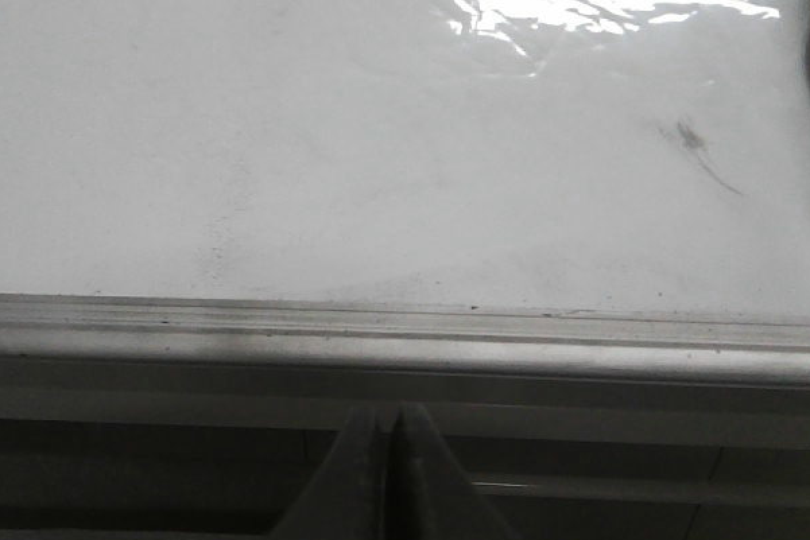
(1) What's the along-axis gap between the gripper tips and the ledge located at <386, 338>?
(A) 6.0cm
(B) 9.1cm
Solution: B
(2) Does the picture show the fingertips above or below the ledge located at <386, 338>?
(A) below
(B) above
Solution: A
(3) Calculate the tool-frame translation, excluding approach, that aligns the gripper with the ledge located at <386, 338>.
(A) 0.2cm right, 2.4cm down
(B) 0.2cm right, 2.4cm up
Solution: A
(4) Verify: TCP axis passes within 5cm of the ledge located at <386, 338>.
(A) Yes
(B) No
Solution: A
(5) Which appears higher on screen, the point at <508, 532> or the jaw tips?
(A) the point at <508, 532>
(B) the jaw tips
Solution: B
